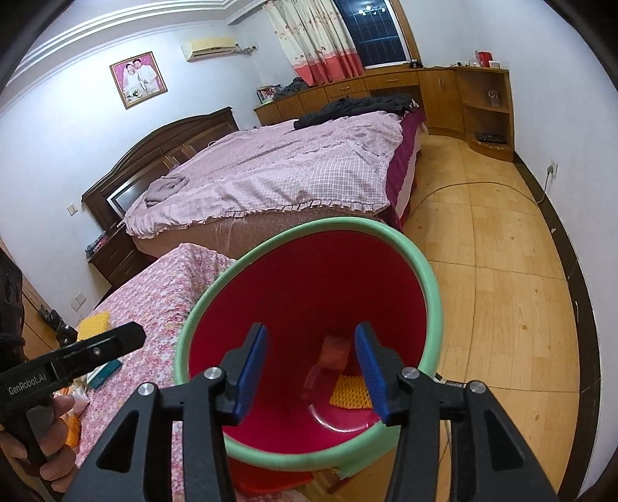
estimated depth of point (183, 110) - 198.7 centimetres
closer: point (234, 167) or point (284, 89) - Point (234, 167)
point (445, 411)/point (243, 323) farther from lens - Point (243, 323)
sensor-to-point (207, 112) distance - 225.6 centimetres
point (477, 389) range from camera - 6.1 centimetres
